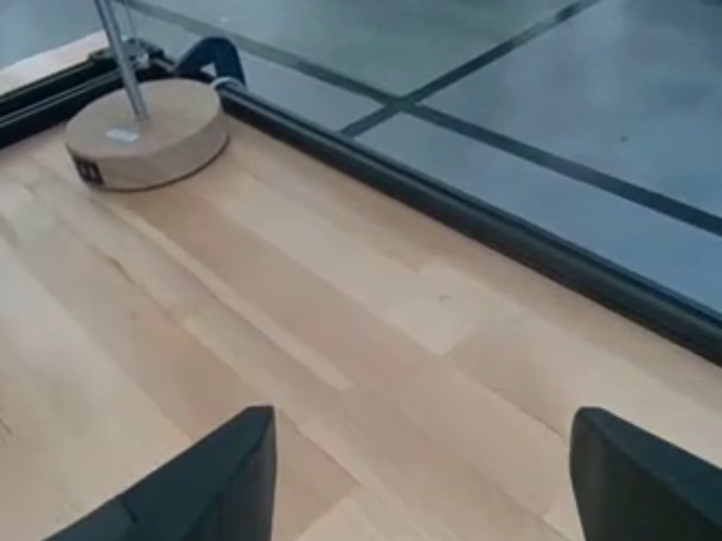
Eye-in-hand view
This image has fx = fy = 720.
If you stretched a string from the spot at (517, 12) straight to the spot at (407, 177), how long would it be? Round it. About 108in
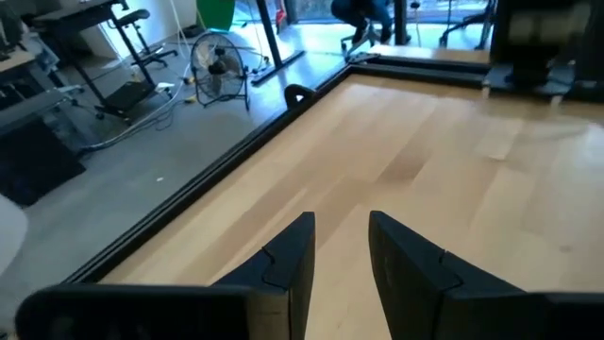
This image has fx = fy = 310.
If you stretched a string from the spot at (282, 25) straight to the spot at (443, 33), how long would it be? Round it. About 89in
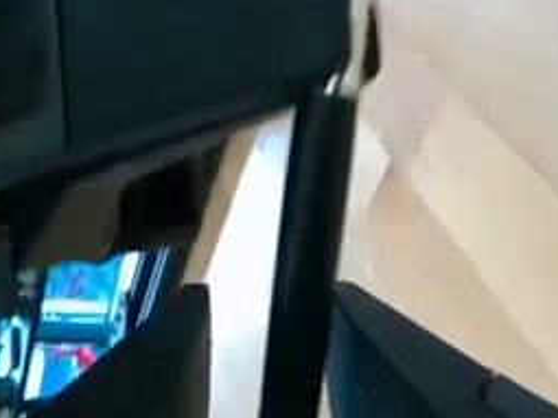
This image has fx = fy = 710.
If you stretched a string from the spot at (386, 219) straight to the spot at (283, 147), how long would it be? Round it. About 5in
